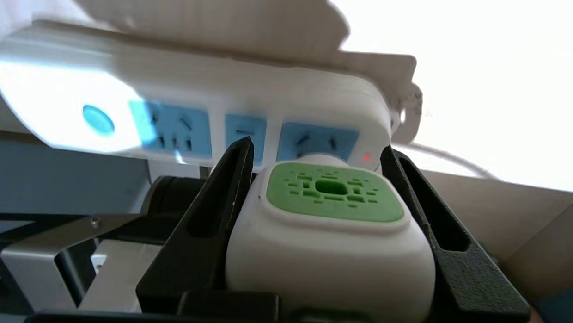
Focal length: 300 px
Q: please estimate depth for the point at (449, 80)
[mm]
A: 157 mm
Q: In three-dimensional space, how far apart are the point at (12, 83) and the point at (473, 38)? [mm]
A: 203 mm
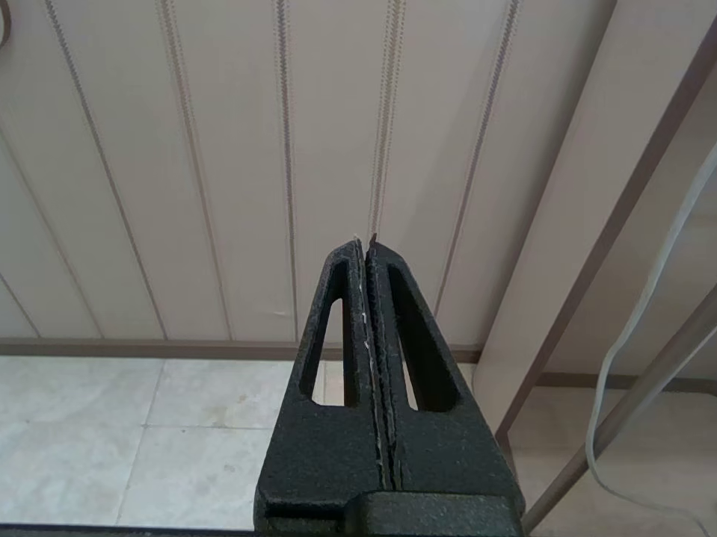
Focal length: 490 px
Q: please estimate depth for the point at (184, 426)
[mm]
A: 834 mm
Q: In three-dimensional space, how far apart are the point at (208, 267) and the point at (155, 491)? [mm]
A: 367 mm
